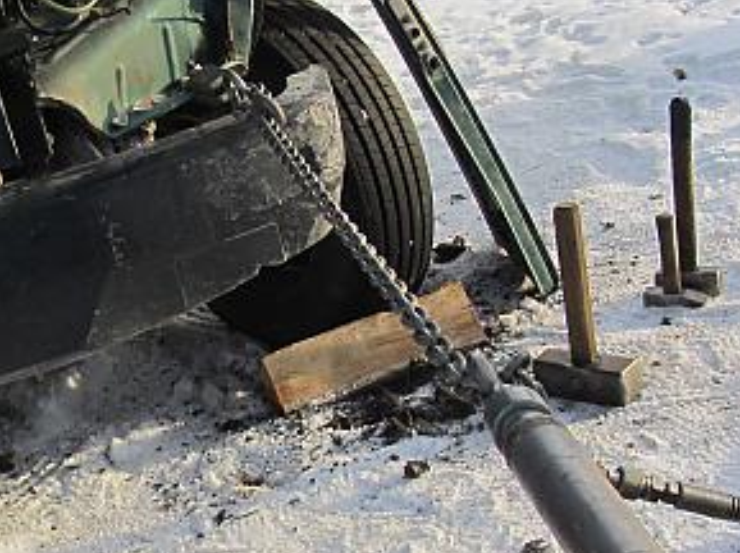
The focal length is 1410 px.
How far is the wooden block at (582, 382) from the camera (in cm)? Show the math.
Edges: (532, 371), (645, 384)
True size ≈ 27.1 cm
Size in the image = sqrt((645 - 532)^2 + (384 - 371)^2) = 114 px
Distance from the camera = focal length * true size / size in the image = 1410 * 27.1 / 114 = 335.2 cm
